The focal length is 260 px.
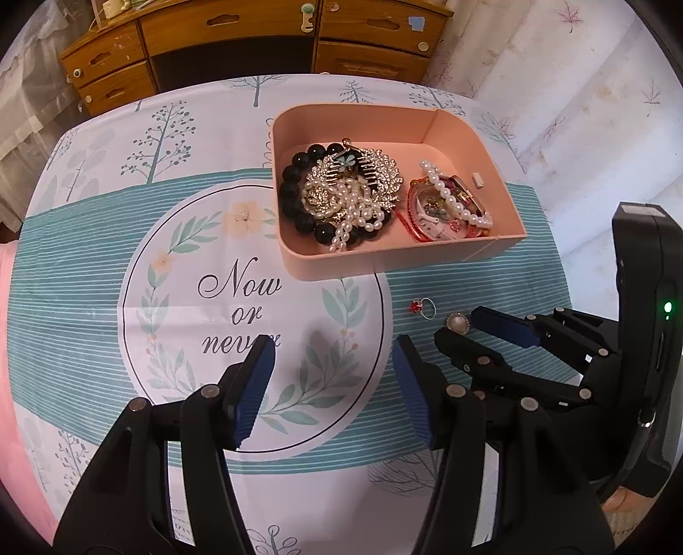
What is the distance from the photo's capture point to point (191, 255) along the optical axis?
17.1 cm

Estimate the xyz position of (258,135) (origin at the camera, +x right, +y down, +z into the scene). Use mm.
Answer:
(-70, -122, 213)

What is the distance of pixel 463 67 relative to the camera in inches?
17.96

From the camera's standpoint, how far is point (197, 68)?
573 mm

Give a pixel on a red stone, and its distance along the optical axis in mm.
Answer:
(424, 308), 182 mm

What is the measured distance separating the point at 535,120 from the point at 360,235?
1.553ft

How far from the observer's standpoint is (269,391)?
150 millimetres

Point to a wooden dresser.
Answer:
[239, 38]

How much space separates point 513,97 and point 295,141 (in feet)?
1.601

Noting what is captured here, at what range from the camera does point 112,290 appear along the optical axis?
0.152m

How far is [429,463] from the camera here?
0.144 m

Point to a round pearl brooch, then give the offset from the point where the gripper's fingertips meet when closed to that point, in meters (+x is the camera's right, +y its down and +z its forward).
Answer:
(458, 322), offset (0.092, 0.005, 0.047)

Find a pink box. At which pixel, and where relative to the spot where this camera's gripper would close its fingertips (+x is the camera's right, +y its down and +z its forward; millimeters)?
(384, 260), offset (31, -40, 29)

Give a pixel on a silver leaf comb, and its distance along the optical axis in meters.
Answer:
[386, 175], 0.181 meters

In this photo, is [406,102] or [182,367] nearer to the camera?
[182,367]

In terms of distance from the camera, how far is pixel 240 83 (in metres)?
0.239

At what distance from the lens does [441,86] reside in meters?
0.560

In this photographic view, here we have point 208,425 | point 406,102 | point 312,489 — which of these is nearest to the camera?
point 208,425

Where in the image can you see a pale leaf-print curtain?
(576,98)

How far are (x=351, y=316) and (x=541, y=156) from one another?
0.434 meters

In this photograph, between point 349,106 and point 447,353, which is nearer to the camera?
point 447,353

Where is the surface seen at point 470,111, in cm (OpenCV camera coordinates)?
(18.9, -21.9, 28.2)

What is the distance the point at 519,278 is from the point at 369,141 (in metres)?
0.192
